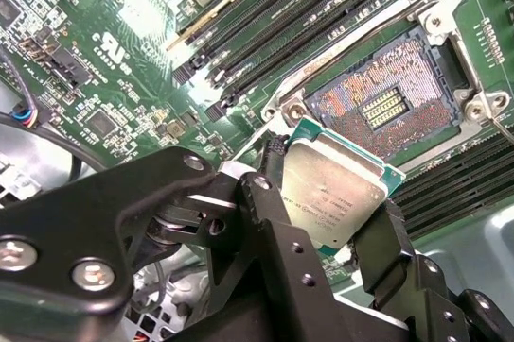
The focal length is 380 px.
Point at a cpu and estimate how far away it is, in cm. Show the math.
Location: (336, 196)
Endpoints: (283, 163), (369, 217)
Apparent span = √((369 - 283)² + (217 - 163)²) = 102 px
Actual span ≈ 4.1 cm
Depth = focal length · actual span / apparent span = 380 · 4.1 / 102 = 15.3 cm
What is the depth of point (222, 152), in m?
0.195
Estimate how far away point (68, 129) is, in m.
0.189
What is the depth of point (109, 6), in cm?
15.6
